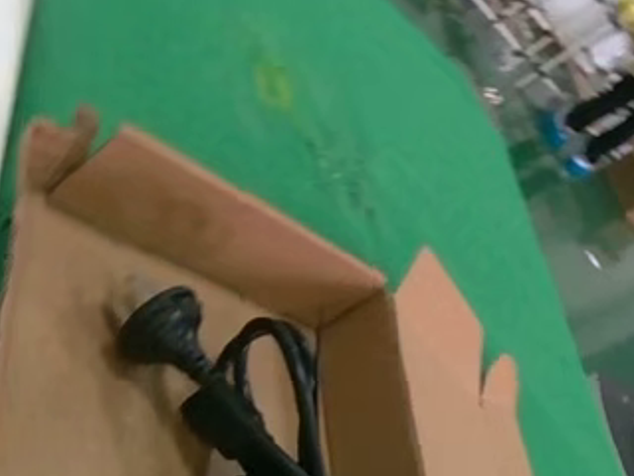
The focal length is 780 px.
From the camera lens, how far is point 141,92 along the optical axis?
1.420 feet

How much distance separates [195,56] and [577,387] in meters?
0.462

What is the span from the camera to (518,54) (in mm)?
4838

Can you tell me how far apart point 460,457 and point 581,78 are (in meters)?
4.919

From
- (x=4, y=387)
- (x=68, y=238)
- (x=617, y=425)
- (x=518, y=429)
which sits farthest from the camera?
(x=617, y=425)

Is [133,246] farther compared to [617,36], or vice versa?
[617,36]

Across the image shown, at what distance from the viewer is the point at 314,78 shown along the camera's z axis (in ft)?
2.008

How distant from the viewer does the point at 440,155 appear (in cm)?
74.0

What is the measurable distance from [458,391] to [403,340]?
0.375ft

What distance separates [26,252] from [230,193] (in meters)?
0.087

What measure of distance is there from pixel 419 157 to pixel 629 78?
13.257ft

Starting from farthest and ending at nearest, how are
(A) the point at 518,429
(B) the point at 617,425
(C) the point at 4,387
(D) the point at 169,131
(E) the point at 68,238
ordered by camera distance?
1. (B) the point at 617,425
2. (A) the point at 518,429
3. (D) the point at 169,131
4. (E) the point at 68,238
5. (C) the point at 4,387

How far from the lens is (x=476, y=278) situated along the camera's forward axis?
0.662 m

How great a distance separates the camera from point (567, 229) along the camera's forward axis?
13.011 ft

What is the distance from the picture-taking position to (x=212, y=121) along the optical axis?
0.472 metres

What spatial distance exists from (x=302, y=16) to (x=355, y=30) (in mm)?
91

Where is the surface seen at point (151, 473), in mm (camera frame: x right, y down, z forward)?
(-64, 92, 310)

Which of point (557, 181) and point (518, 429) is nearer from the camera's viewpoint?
point (518, 429)

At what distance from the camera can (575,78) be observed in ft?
16.274

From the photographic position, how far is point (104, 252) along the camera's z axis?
34.7 cm

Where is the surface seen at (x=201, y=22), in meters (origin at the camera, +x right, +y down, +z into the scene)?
(-0.076, -0.143, 0.520)

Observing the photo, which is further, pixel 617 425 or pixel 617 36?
pixel 617 36

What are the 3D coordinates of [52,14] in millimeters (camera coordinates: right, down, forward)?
(-135, -115, 408)
